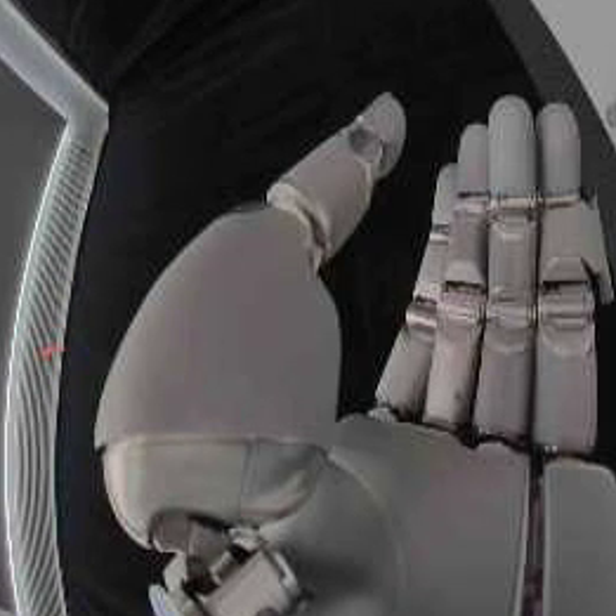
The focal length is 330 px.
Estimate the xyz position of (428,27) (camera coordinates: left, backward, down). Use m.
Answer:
(-0.309, -0.684, -0.595)

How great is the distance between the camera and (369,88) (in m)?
0.739

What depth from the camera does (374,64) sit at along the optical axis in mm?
742

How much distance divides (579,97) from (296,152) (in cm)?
70.1

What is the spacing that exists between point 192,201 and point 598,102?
0.992 m

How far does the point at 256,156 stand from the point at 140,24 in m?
0.843

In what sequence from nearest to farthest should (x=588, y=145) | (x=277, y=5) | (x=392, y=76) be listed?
(x=588, y=145), (x=392, y=76), (x=277, y=5)

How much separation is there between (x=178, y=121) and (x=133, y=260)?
0.424 meters

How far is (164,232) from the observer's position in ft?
3.264

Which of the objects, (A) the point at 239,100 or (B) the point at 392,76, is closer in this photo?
(B) the point at 392,76

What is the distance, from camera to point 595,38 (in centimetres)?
13.1

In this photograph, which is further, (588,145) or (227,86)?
(227,86)

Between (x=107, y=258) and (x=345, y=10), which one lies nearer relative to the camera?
(x=345, y=10)

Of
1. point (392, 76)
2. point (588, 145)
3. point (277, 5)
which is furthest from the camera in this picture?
point (277, 5)

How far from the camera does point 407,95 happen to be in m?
0.690

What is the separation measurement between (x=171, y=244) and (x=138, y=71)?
856 mm

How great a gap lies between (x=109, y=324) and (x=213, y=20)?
102.3 cm

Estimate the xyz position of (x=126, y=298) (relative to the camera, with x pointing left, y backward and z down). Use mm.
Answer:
(629, -1048, -6)

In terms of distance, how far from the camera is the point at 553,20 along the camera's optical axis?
0.170 meters

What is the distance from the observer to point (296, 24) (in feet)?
2.876

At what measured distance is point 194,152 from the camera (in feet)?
3.221

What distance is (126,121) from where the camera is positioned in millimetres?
1229

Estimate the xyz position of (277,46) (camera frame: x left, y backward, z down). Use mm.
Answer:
(119, -896, -659)
